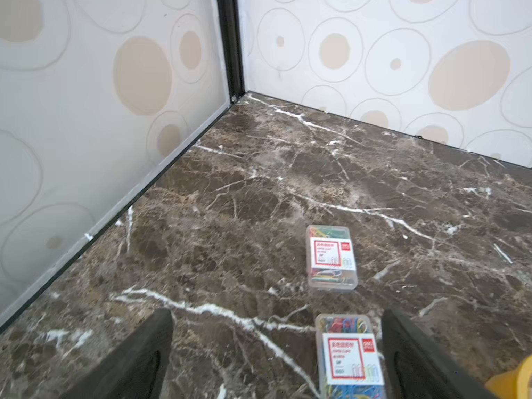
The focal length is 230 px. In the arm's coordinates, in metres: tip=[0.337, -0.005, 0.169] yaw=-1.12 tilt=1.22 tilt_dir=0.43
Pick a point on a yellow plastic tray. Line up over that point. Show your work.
Yellow plastic tray: at (510, 379)
Where the gripper would land: (268, 376)
Gap right in the picture ≈ 0.179 m
Gap up in the picture ≈ -0.008 m
Picture right, in the arm's axes = (cos(yaw), sin(yaw)) = (cos(-1.12), sin(-1.12)) = (0.436, -0.900)
Picture up, in the arm's axes = (-sin(yaw), cos(yaw)) = (0.900, 0.436)
Move = gap right · picture right + gap up · picture up = 0.179 · (0.436, -0.900) + (-0.008) · (0.900, 0.436) = (0.071, -0.165) m
New position = tip + move = (0.337, -0.005) + (0.071, -0.165) = (0.408, -0.170) m
Length of the move = √(0.071² + (-0.165)²) = 0.180 m
Lined up before moving (within 0.02 m)? 0.180 ≥ 0.02, so no
